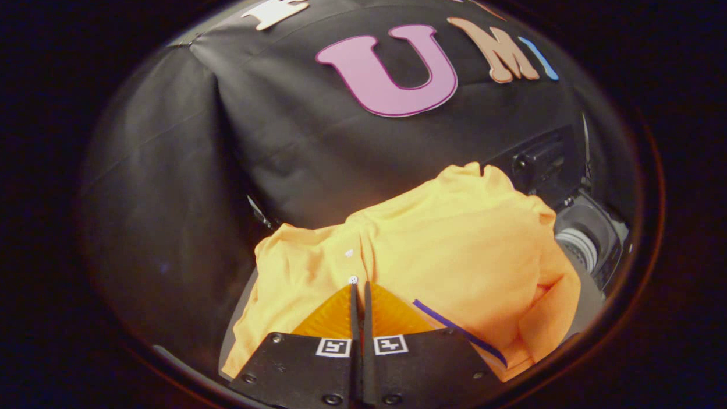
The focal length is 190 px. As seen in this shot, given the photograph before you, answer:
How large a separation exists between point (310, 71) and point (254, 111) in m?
0.18

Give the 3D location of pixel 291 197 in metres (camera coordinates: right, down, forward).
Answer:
(-0.195, -0.022, 0.494)

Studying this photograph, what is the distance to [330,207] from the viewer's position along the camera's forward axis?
1.700 ft

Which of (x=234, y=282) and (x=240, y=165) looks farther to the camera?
(x=240, y=165)

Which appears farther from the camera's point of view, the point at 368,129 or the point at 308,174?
the point at 308,174

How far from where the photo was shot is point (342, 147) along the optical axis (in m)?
0.44

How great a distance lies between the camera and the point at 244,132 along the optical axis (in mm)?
393

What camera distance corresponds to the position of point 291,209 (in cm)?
50.9

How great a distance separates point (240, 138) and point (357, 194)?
370 mm

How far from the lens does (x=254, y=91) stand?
0.34 meters

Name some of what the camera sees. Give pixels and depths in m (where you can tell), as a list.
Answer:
- dark lid (540, 162)
- black cloth wall (220, 140): 0.345 m
- orange shirt (453, 250)
- washing machine (593, 238)

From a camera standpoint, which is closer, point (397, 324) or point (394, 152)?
point (397, 324)

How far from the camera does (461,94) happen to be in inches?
13.95

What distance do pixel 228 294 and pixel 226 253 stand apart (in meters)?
0.10

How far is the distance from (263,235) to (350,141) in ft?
1.14

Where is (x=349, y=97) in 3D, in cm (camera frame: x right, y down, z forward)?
(-3.3, -28.8, 37.8)

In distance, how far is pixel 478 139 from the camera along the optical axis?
42.6cm

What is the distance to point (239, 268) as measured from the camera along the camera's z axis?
0.32 m
